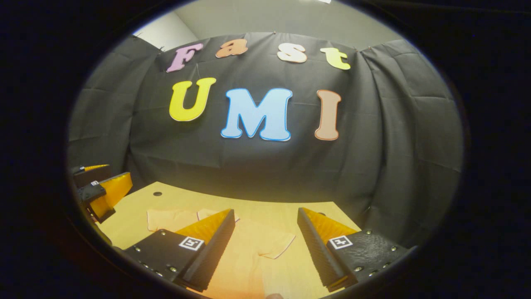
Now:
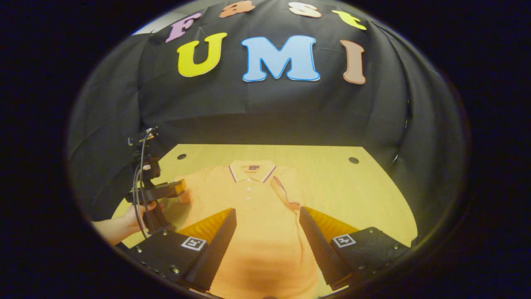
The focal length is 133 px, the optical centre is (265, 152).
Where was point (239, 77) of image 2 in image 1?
[218, 131]
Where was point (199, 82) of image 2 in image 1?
[184, 128]
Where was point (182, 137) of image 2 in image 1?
[161, 176]
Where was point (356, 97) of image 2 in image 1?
[328, 154]
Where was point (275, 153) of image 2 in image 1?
[241, 208]
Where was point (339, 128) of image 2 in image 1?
[308, 185]
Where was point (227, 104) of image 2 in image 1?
[204, 155]
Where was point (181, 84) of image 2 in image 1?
[169, 125]
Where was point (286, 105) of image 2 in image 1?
[257, 163]
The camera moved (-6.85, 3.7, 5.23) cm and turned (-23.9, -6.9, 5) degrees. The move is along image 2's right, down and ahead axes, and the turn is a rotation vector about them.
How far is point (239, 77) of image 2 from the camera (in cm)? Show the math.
In image 1: (218, 131)
Lens distortion: too large to triangulate
Depth ≈ 51.5 cm
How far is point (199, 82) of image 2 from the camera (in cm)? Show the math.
In image 1: (184, 128)
Lens distortion: too large to triangulate
Depth ≈ 52.5 cm
